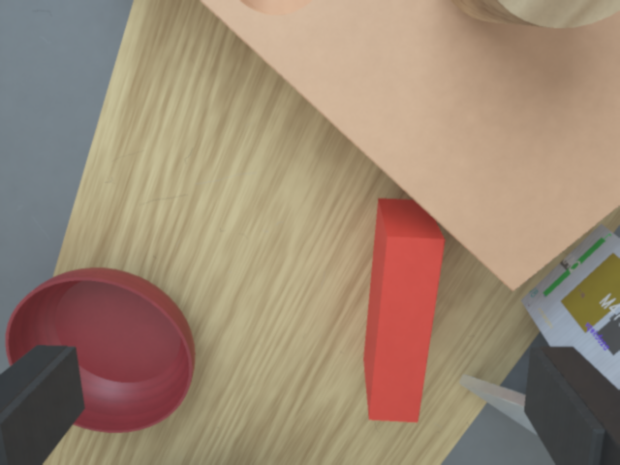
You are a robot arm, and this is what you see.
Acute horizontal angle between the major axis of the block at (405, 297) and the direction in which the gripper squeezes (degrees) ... 87
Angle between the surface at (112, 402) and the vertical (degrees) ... 30
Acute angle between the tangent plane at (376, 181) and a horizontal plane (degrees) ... 0
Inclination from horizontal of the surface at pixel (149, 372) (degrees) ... 0
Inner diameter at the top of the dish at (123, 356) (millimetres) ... 79
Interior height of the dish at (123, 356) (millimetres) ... 22
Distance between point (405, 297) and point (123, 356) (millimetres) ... 144
